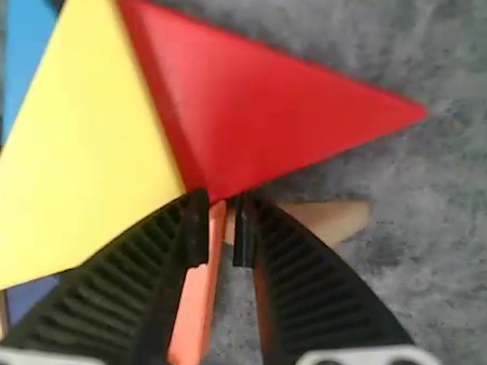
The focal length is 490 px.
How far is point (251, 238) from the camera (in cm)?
11.4
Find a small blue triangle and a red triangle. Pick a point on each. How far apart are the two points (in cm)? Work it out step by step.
Small blue triangle: at (32, 14), depth ≈ 11.5 cm
Red triangle: at (251, 112), depth ≈ 12.5 cm
Offset across the image ≈ 5.6 cm
Depth offset = 12.5 - 11.5 = 1.0 cm
Distance = sqrt(offset across the image^2 + depth offset^2) = sqrt(5.6^2 + 1.0^2) = 5.7 cm
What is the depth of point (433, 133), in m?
0.132
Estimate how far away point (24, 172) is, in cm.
12.4
